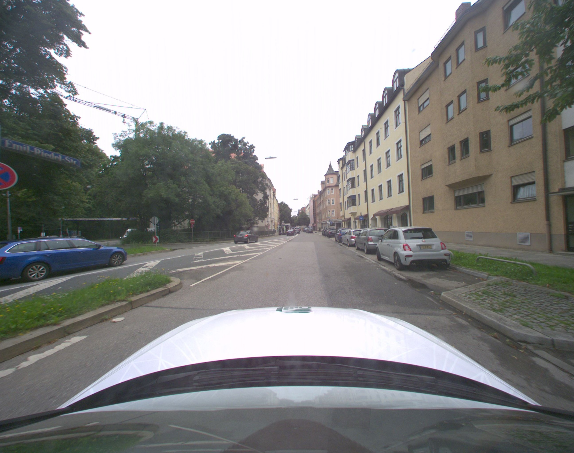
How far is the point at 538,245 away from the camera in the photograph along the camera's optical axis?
9475 millimetres

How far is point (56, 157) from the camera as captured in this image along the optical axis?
3.91 metres

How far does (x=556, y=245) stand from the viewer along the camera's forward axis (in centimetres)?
881

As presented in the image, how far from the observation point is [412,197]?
64.8 feet

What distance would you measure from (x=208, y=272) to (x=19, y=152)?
16.9 feet

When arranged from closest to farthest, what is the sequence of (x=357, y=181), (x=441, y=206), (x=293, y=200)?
(x=441, y=206) < (x=357, y=181) < (x=293, y=200)

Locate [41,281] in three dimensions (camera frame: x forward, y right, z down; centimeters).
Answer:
(728, -845, 188)

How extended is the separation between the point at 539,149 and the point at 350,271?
10041mm

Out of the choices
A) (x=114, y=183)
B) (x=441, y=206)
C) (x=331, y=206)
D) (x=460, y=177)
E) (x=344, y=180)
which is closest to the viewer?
(x=460, y=177)

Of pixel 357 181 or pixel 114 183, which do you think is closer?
pixel 114 183

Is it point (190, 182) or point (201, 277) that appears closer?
point (201, 277)

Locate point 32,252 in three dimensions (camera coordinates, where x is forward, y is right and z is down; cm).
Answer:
(719, -867, 91)

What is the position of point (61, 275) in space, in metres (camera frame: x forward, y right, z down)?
(8.27, -8.83, 1.90)

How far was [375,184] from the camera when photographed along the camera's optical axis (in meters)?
29.1

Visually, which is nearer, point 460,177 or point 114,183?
point 460,177

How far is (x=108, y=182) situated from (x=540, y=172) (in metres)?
39.4

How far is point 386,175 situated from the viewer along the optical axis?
25101mm

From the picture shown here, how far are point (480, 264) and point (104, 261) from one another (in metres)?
14.2

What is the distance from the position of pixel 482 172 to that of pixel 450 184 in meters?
2.32

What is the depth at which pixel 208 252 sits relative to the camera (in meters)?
15.4

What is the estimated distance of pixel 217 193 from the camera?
30249 mm

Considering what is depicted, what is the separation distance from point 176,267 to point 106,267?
11.0 ft

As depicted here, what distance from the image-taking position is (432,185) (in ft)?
54.9
